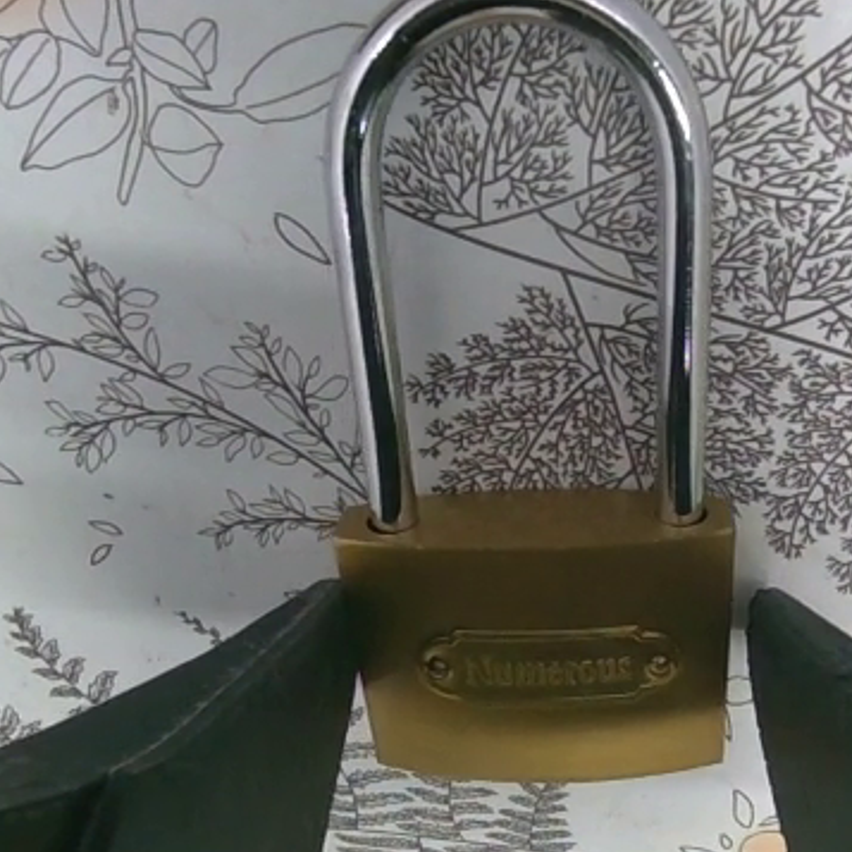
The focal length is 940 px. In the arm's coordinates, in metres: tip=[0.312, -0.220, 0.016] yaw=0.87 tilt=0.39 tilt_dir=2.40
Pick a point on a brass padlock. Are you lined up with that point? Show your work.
Brass padlock: at (547, 628)
Going straight down, the gripper lands at: (550, 608)
Offset right in the image ≈ -0.001 m
Offset up in the image ≈ 0.004 m
Image right, in the arm's axes = (cos(yaw), sin(yaw)) = (cos(0.87), sin(0.87)) = (0.645, 0.764)
Image up, in the arm's axes = (-sin(yaw), cos(yaw)) = (-0.764, 0.645)
Move = offset right · image right + offset up · image up = -0.001 · (0.645, 0.764) + 0.004 · (-0.764, 0.645) = (-0.004, 0.002) m
Target = tip + move = (0.312, -0.220) + (-0.004, 0.002) = (0.308, -0.218) m
Distance to move = √((-0.004)² + 0.002²) = 0.004 m
Lined up (within 0.02 m)? 0.004 < 0.02, so yes
